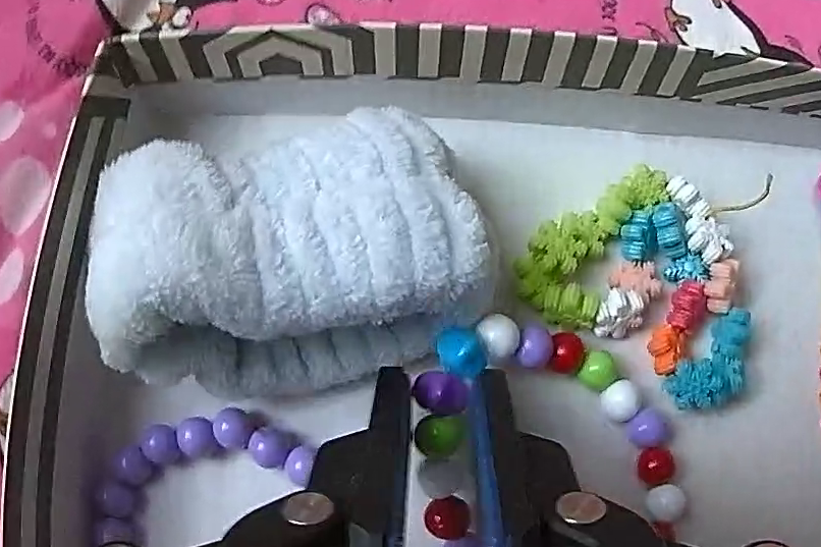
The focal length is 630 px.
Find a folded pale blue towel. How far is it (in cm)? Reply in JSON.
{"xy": [281, 249], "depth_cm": 11.0}
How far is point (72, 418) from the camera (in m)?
0.118
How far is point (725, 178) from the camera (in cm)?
16.3
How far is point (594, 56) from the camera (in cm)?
14.1
